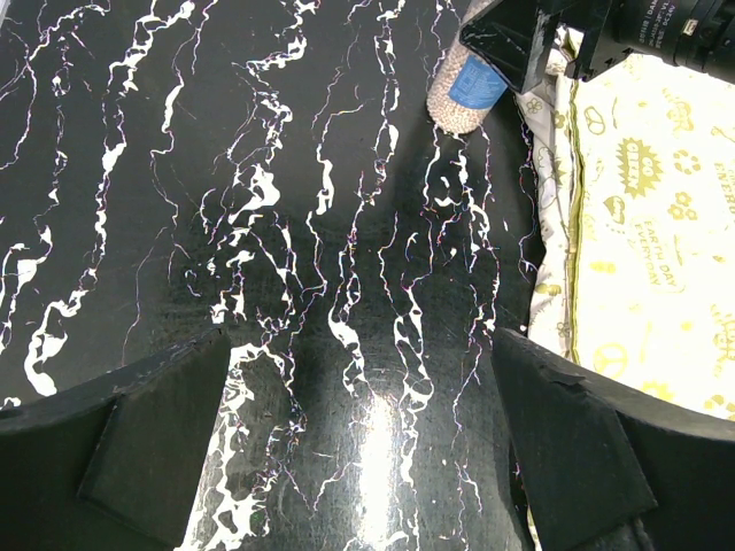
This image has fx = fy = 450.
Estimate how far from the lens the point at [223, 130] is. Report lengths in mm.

Depth: 388 mm.

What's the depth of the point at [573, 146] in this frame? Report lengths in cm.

About 39.7 cm from the camera.

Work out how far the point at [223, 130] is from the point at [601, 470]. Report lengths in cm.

About 38.7 cm.

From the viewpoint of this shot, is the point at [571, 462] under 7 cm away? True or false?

false

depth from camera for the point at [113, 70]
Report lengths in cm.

Estimated at 38.4 cm.

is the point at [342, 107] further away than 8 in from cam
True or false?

true

